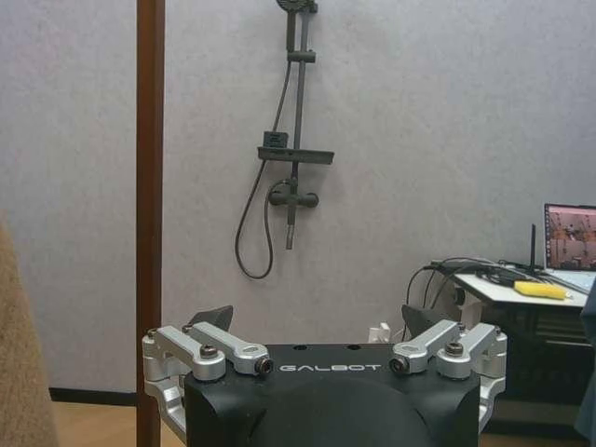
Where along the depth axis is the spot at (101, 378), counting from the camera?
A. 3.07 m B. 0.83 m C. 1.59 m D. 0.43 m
C
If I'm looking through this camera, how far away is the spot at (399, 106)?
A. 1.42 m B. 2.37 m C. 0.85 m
A
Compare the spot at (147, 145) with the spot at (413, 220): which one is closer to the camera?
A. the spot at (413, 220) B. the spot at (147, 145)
B
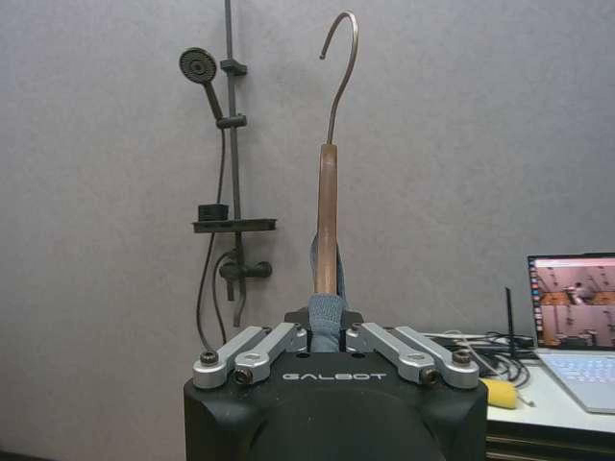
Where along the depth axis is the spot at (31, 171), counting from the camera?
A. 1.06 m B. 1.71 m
B
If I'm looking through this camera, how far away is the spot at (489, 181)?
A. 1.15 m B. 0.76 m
A
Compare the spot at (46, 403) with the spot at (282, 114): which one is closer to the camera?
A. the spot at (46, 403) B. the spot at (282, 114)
B
